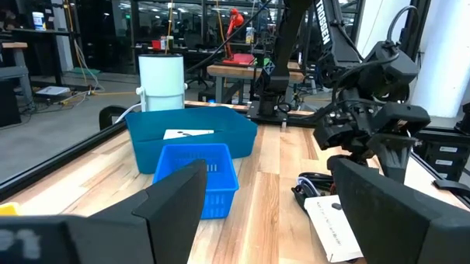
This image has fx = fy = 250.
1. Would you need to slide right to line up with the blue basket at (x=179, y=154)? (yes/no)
No.
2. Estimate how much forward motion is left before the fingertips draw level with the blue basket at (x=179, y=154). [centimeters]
31.2
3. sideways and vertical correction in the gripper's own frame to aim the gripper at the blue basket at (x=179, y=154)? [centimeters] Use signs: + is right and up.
(-14.0, -14.7)
